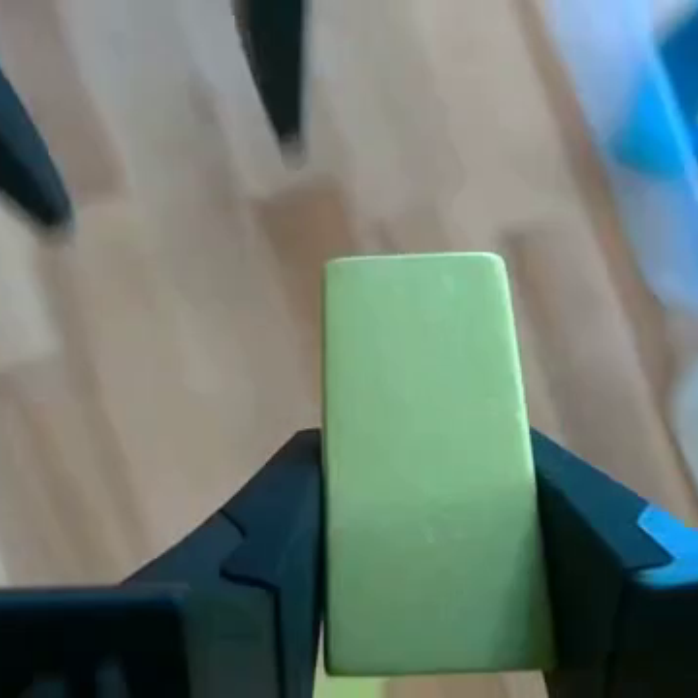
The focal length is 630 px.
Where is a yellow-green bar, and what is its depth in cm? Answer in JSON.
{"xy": [419, 351], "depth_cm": 9.3}
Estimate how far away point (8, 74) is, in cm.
24.1
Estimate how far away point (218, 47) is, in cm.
25.2
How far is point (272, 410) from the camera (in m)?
0.250
